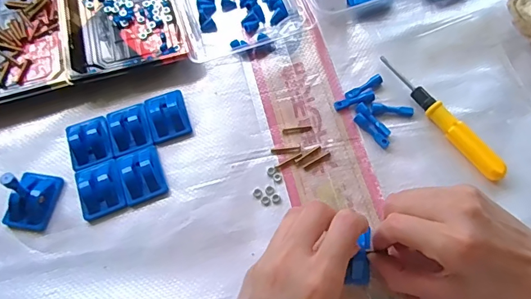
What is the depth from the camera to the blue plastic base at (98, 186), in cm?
35.3
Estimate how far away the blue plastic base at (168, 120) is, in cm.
38.2
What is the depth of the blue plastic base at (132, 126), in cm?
37.2
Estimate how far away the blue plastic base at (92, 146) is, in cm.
36.7
